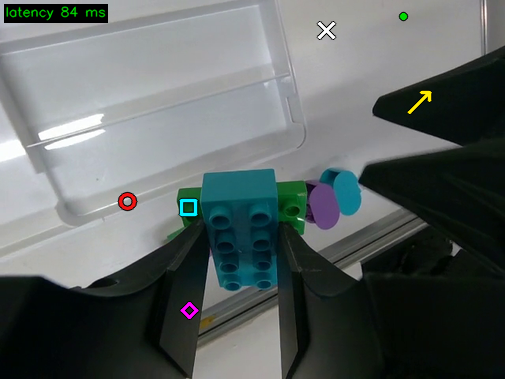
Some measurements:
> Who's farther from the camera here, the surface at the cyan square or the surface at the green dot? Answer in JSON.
{"result": "surface at the green dot"}
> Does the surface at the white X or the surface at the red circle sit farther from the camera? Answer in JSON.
{"result": "surface at the white X"}
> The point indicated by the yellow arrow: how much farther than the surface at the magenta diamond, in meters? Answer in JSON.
{"result_m": 0.079}
